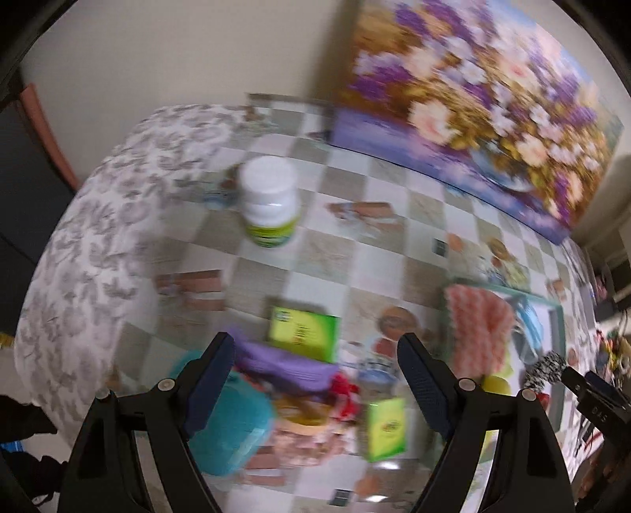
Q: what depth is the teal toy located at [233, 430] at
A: 13.0 centimetres
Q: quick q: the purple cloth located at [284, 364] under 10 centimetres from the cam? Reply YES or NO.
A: NO
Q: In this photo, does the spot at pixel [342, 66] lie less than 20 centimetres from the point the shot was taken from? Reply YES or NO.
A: NO
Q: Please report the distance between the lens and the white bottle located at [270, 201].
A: 20.1 centimetres
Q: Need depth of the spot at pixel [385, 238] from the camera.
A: 30.5 centimetres
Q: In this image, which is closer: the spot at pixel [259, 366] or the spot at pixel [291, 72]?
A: the spot at pixel [259, 366]
